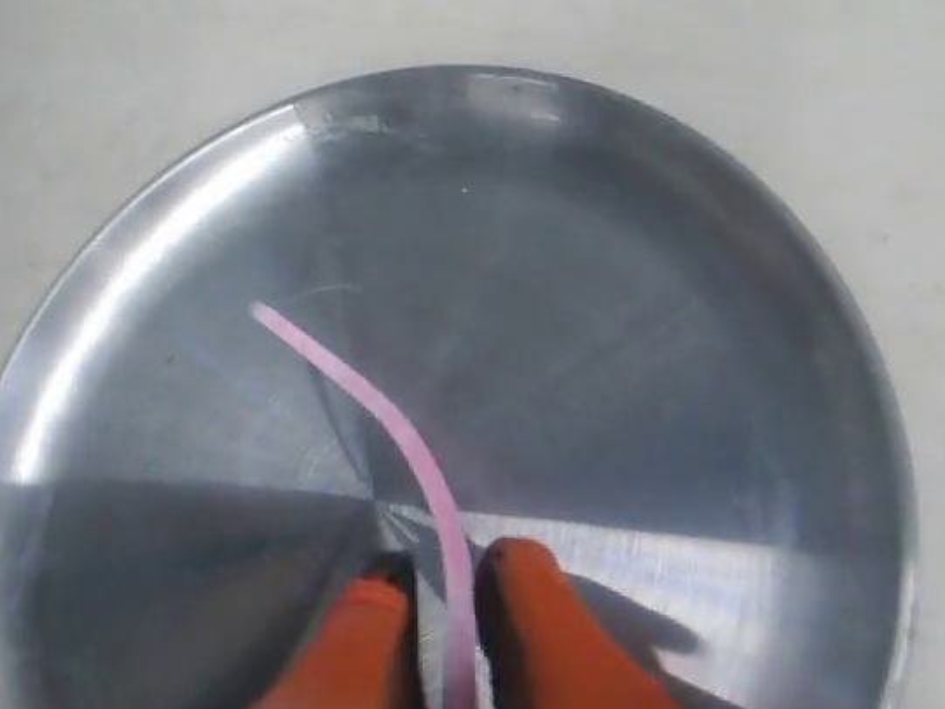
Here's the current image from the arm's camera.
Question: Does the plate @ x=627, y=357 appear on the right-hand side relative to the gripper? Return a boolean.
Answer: True

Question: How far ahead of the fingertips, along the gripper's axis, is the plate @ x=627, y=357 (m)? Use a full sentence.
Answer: In the pointing direction, the distance still to close between the jaws and the plate @ x=627, y=357 is 0.123 m.

